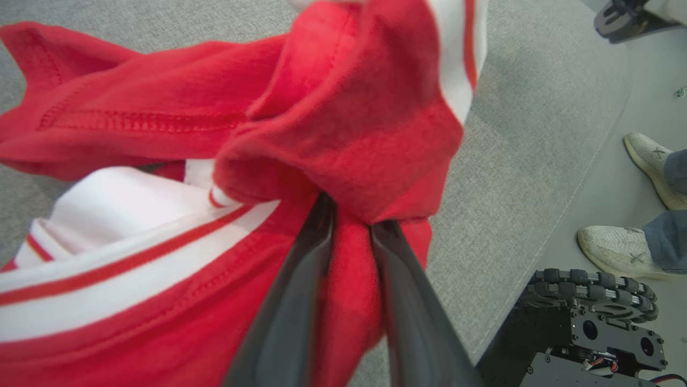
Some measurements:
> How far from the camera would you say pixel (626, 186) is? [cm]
Estimated at 66.2 centimetres.
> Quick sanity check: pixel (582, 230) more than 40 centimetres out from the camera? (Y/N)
Y
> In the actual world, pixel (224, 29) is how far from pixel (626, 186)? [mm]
~977 millimetres
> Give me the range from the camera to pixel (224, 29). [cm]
Looks like 15.6 centimetres.
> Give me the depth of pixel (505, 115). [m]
I'd say 0.189 metres.
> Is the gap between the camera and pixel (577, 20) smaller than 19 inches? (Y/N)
Y
